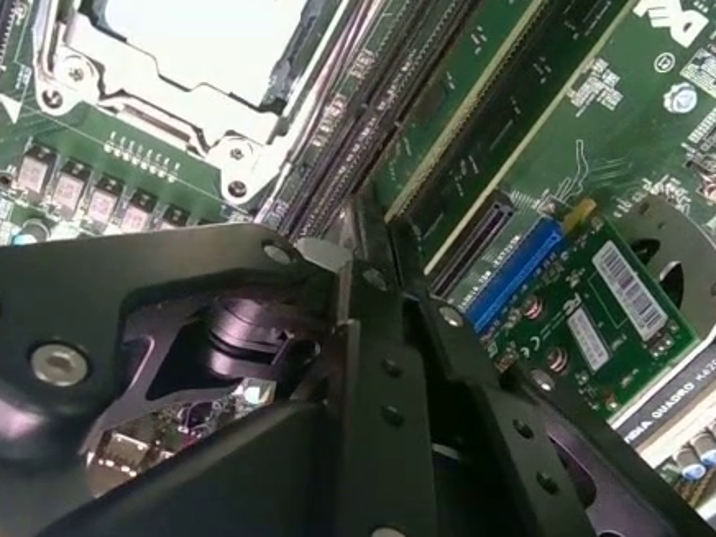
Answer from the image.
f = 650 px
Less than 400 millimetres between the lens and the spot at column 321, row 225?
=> Yes
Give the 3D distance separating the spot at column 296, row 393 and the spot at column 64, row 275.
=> Approx. 42 millimetres
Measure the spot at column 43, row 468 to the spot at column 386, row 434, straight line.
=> Approx. 40 millimetres
